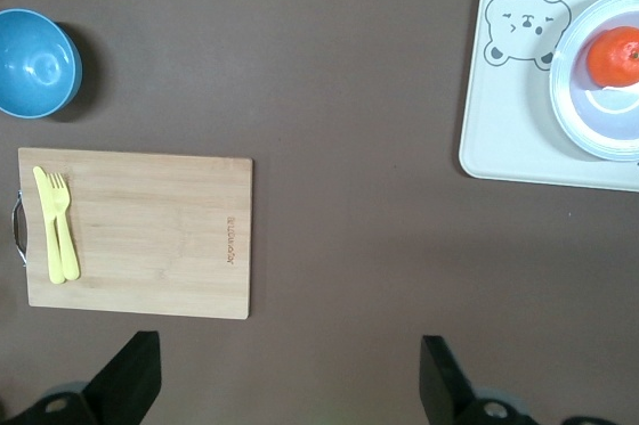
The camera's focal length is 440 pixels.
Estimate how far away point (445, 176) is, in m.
0.627
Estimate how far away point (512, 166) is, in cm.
62.0
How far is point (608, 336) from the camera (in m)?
0.664
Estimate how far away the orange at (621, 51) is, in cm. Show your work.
Actual size ~ 7.5 cm
Edges: (621, 26), (621, 87)
Size in the image = 87 - 26 = 61 px
Distance = focal length * actual size / size in the image = 440 * 7.5 / 61 = 54.1 cm
